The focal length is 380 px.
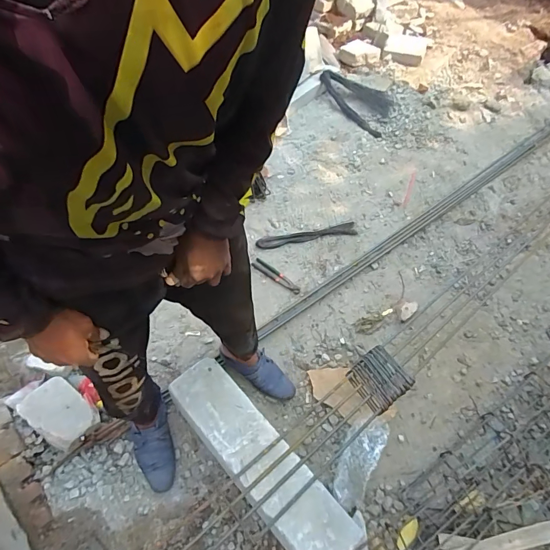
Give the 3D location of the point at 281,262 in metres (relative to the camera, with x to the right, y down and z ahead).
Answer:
(0.028, -0.050, 1.566)

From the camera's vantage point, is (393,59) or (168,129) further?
(393,59)

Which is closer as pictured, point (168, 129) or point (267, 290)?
point (168, 129)

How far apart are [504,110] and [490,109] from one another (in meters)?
0.086

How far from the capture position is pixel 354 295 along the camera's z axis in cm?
152.7

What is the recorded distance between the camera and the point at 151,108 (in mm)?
256

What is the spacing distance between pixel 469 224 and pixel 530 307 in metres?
0.451

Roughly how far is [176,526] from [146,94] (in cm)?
112.1

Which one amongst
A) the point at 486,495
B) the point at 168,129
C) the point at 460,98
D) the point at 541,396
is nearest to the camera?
the point at 168,129

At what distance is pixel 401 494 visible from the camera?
115.8 centimetres

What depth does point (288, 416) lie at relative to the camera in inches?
49.61

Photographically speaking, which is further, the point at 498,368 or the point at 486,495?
the point at 498,368

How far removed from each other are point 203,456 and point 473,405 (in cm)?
94.4

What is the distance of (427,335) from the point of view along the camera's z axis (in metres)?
1.440

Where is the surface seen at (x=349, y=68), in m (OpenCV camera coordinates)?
(0.463, -1.281, 2.363)

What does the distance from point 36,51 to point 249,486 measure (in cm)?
98.9

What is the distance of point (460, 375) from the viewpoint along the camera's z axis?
1.396 meters

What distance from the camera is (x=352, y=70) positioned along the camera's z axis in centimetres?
235.3

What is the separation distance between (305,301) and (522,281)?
99.8 cm

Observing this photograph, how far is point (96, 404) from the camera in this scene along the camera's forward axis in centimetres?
115.2

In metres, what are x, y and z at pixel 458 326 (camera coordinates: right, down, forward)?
(0.714, 0.200, 1.479)

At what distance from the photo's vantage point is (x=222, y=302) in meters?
0.854

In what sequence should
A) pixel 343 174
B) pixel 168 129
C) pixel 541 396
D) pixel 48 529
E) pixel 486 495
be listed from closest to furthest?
1. pixel 168 129
2. pixel 48 529
3. pixel 486 495
4. pixel 541 396
5. pixel 343 174
